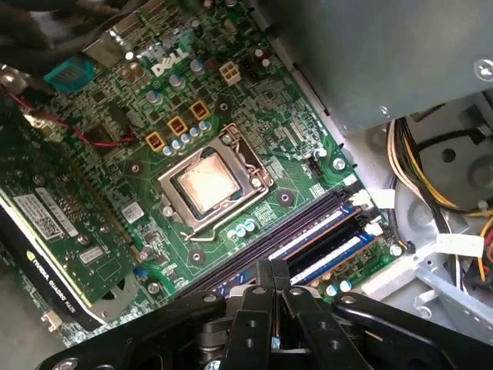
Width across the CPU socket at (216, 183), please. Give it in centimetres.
Approximately 5.0 centimetres.
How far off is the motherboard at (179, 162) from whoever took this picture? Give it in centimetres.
It's 20.8 centimetres away.
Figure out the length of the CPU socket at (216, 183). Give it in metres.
Probably 0.072 metres.
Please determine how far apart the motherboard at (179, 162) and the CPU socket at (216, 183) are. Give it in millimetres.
Around 30 millimetres, point to point.
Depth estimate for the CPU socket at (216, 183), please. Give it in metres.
It's about 0.207 metres away.
